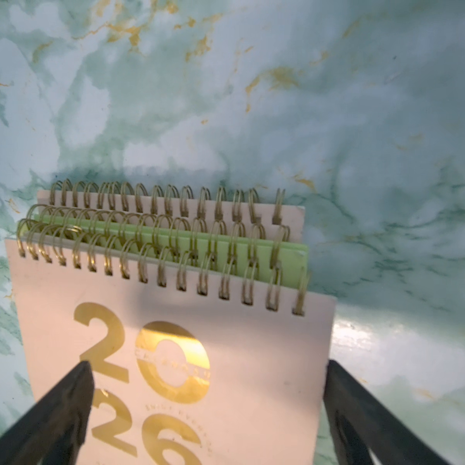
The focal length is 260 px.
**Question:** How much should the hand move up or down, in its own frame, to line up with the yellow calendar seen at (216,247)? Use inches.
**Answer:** You'd move 1.4 in up.

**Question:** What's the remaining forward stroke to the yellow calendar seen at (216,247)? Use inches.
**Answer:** 1.1 in in the pointing direction.

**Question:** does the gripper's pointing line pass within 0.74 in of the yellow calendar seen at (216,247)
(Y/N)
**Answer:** N

